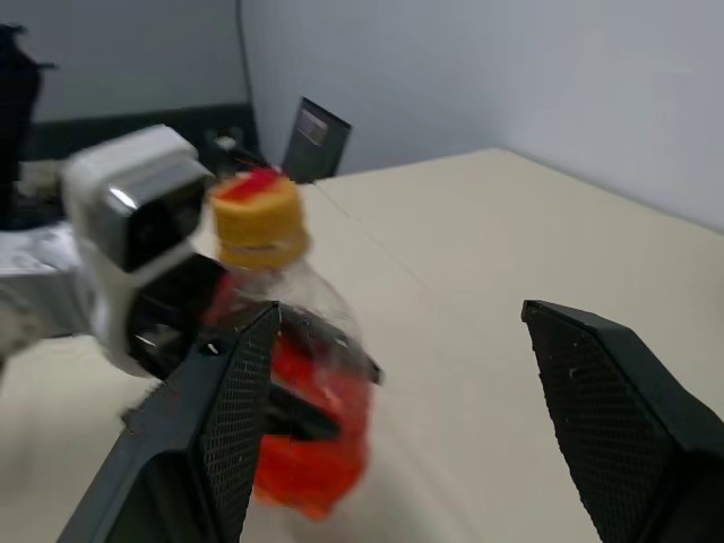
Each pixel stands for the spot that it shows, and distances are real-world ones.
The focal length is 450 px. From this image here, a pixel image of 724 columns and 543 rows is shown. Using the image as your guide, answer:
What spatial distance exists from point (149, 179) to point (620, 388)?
14.8 centimetres

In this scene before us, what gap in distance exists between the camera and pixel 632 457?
0.214 feet

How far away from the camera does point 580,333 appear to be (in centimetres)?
7.9

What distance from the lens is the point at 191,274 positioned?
194mm

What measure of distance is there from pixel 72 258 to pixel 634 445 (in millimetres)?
235

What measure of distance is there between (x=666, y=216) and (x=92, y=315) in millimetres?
647

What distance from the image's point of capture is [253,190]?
0.439 ft

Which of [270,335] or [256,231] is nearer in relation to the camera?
[270,335]

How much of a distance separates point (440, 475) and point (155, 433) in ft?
0.857

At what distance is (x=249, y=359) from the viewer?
0.082 metres

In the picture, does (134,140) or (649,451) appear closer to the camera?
(649,451)

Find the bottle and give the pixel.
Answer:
(287, 373)

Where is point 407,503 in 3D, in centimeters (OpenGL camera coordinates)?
(3.2, -14.2, -26.9)

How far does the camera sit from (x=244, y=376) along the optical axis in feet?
0.259

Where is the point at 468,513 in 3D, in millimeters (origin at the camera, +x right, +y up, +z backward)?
(67, -143, -261)

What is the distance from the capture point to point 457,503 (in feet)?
0.873

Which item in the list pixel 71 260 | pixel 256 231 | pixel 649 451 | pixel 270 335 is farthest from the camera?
pixel 71 260

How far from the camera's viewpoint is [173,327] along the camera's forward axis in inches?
6.94
